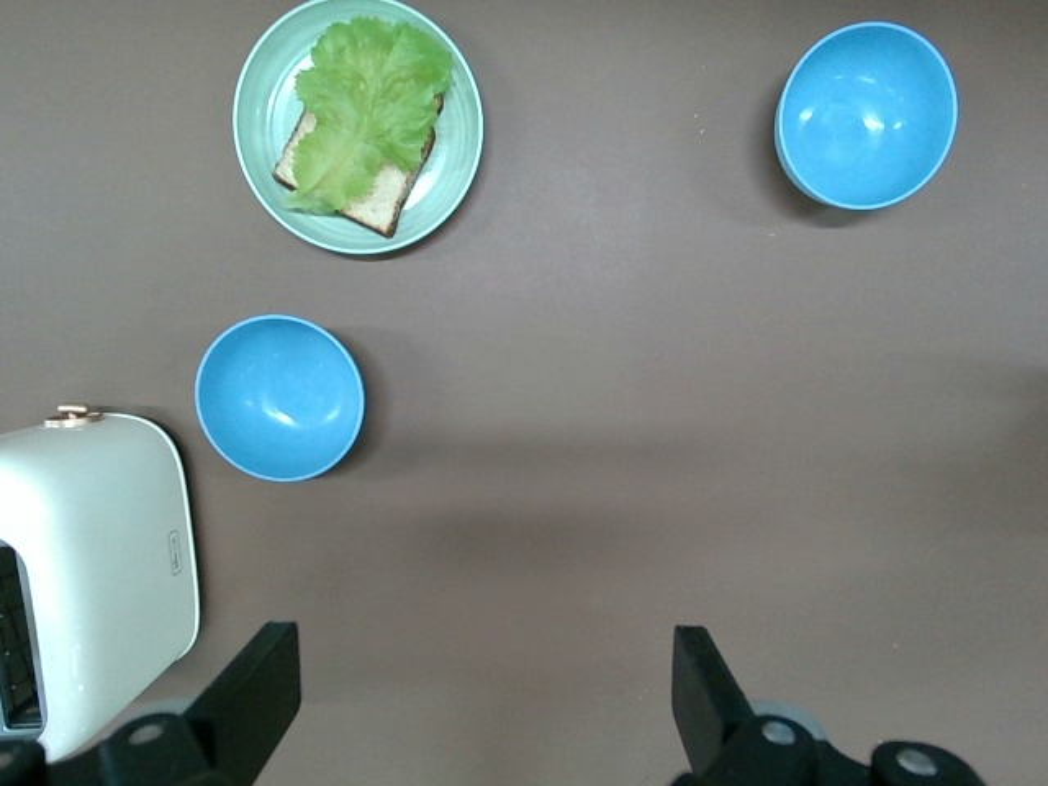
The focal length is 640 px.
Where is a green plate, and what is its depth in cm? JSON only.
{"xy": [267, 107], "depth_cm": 51.0}
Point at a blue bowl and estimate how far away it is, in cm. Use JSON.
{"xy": [868, 105], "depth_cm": 50.9}
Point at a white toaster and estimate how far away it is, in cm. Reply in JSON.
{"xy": [100, 598], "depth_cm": 44.5}
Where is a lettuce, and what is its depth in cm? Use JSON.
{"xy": [377, 77], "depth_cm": 49.6}
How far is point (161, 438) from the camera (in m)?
0.542
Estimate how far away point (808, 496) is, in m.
0.568
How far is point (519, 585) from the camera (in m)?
0.580
